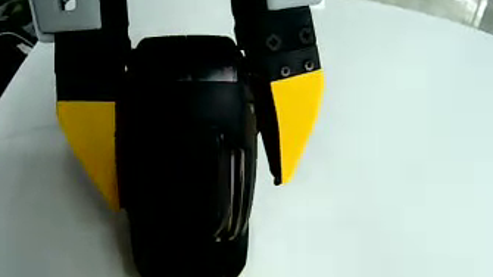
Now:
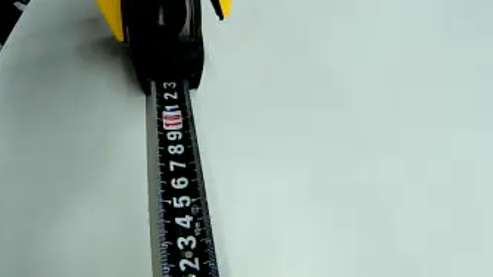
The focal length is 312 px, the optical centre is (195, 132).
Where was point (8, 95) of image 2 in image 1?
out of view
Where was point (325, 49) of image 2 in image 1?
[397, 197]
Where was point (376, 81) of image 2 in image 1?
[449, 243]
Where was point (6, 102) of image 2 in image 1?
out of view
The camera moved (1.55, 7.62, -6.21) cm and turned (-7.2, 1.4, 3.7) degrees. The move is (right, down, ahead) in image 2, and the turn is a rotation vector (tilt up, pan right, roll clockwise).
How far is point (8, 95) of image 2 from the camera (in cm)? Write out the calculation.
In image 1: out of view, so can't triangulate
Depth ≈ 20.6 cm
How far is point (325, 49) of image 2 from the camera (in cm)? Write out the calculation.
In image 1: (397, 197)
Lens distortion: too large to triangulate
Depth ≈ 22.3 cm
